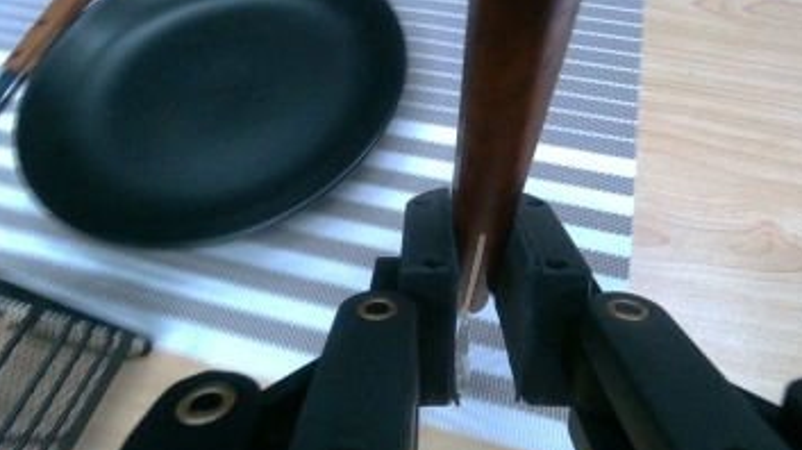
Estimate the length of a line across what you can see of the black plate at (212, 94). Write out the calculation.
True size ≈ 21.2 cm
Edges: (16, 144), (403, 47)
Apparent size = √((403 − 16)² + (144 − 47)²) = 399 px
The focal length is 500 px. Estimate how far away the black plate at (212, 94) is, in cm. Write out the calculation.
Distance from the camera = focal length × true size / apparent size = 500 × 21.2 / 399 = 26.6 cm
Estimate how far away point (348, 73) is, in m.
0.28
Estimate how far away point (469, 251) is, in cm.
9.2
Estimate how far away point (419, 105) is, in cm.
28.3
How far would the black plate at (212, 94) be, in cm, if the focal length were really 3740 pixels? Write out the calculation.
Distance from the camera = focal length × true size / apparent size = 3740 × 21.2 / 399 = 198.7 cm
